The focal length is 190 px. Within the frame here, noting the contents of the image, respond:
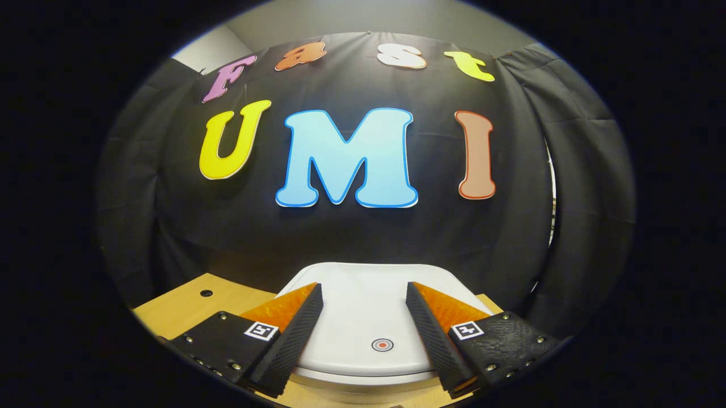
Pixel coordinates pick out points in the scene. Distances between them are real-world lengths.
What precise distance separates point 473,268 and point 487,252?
7.6 centimetres

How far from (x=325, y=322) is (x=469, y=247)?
1.641 feet

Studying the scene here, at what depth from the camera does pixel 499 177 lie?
17.36 inches

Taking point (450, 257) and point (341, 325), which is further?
point (450, 257)

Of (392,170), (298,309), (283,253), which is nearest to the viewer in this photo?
(298,309)

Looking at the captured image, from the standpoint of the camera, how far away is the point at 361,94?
1.371ft

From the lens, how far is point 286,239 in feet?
1.476

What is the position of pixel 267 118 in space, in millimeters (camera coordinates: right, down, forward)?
(-295, -311, 423)

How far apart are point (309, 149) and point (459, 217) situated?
450 mm

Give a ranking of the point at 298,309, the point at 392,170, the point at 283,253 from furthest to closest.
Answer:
the point at 283,253 → the point at 392,170 → the point at 298,309

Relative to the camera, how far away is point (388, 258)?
1.503 ft

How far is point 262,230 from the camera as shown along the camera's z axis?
1.470 feet

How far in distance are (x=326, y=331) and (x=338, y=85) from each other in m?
0.621

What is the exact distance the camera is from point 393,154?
0.410m

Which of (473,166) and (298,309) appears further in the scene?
(473,166)

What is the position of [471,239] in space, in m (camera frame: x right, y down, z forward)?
(0.321, 0.106, 0.471)

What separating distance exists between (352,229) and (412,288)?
311mm

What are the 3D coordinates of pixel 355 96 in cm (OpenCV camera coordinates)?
(-2.7, -36.3, 41.8)

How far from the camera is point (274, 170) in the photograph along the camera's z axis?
42.9 centimetres

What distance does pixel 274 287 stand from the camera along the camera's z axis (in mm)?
483

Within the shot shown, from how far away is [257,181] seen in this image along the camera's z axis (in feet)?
1.418

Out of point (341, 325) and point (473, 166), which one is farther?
point (473, 166)

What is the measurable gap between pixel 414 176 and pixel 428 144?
0.110 m
